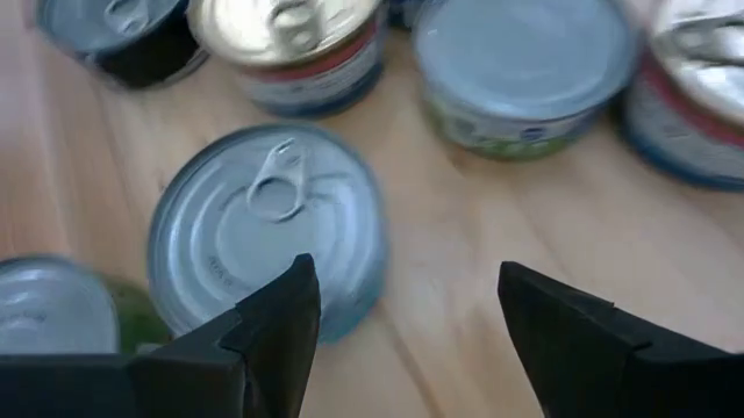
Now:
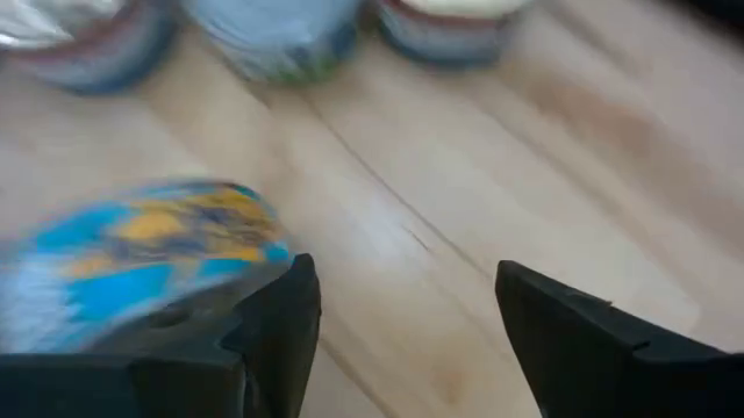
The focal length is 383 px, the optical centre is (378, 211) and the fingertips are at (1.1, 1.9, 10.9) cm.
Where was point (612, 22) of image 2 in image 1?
out of view
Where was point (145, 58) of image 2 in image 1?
[346, 91]
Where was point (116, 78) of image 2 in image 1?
[310, 104]
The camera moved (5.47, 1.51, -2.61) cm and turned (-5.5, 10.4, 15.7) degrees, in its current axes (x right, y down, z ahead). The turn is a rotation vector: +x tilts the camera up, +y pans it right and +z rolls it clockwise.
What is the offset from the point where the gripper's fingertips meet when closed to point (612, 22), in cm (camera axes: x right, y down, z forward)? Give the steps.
In image 1: out of view, so can't triangulate
Depth ≈ 19.6 cm
Right of the camera ≈ 12.1 cm
Down from the camera ≈ -9.8 cm
Offset = (right, down, depth) - fingertips = (12.1, -9.8, 19.6) - (1.1, 1.9, 10.9) = (11.0, -11.7, 8.7) cm
Between the fingers? no
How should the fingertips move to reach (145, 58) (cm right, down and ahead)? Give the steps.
In image 1: (346, 91)
Lens distortion: small
With the camera's turn undone = (346, 91) rotated by (5.5, -10.4, -15.7) degrees = (233, 68)
Parallax in x = 233 - 145 = 88 px
Pixels from centre = 233 - 378 = -145 px
Depth = (focal length × move right - pixels from centre × move ahead) / parallax = (383 × 5.47 - (-145) × (-2.61)) / 88 = (2095.01 - 378.45) / 88 = 1716.56 / 88 = 19.5 cm
Right of the camera ≈ -12.0 cm
Down from the camera ≈ -7.9 cm
Offset = (right, down, depth) - fingertips = (-12.0, -7.9, 19.5) - (1.1, 1.9, 10.9) = (-13.1, -9.8, 8.6) cm
Between the fingers? no
